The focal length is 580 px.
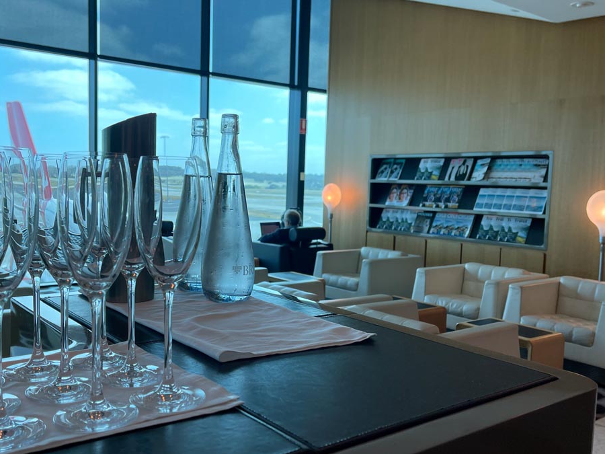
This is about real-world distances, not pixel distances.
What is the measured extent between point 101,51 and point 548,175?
5.47 meters

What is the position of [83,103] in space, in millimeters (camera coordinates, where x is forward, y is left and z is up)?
(7251, 2751, 1555)

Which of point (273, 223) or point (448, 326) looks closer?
point (448, 326)

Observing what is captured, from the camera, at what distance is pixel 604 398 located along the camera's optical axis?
3.83 meters

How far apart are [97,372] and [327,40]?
9760 mm

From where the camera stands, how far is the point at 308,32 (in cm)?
956

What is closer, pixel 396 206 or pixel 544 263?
pixel 544 263

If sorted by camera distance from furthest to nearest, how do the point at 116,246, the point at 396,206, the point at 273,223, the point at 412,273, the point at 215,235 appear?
the point at 273,223, the point at 396,206, the point at 412,273, the point at 215,235, the point at 116,246

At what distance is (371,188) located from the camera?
8.09m

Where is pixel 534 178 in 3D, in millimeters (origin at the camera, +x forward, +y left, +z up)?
(6180, -2407, 504)

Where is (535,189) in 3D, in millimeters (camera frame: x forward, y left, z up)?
(6212, -2433, 394)

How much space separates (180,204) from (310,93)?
916 cm

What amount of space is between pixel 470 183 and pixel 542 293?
2229mm

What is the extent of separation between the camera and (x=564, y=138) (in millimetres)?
5873

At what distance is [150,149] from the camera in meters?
1.14

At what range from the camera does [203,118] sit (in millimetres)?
1085

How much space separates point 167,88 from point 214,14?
138 centimetres

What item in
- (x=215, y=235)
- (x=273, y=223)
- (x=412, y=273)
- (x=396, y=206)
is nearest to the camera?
(x=215, y=235)

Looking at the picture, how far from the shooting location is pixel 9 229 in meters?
0.59

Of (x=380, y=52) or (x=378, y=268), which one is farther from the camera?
(x=380, y=52)

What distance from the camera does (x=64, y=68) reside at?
7.11 metres

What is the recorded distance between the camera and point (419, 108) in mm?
7380

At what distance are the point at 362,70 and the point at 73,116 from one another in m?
3.96
